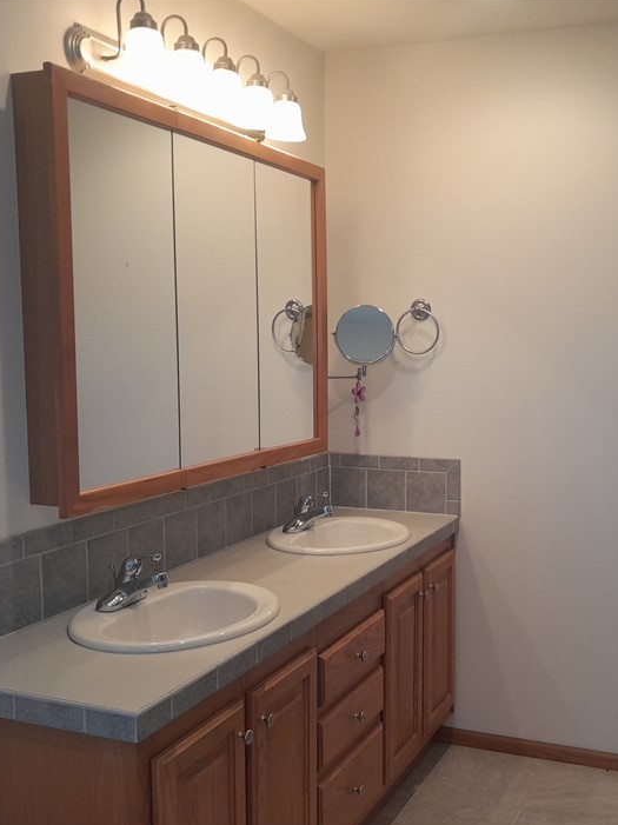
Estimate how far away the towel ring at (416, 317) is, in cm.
320.8
